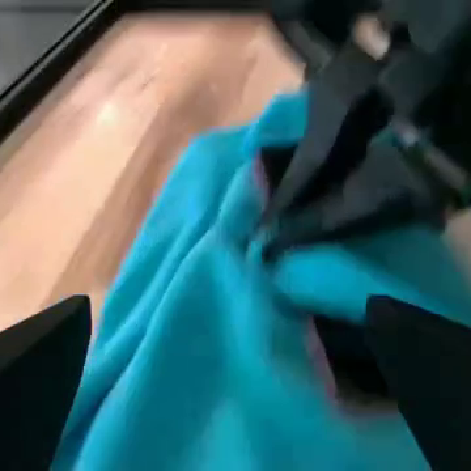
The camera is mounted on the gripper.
Q: fingertip offset to the microfiber cloth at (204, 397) in gripper frame? I need it in cm. No need to be exact. Format: JSON Count right and down and forward as positive.
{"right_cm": -1, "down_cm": 6, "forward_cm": 4}
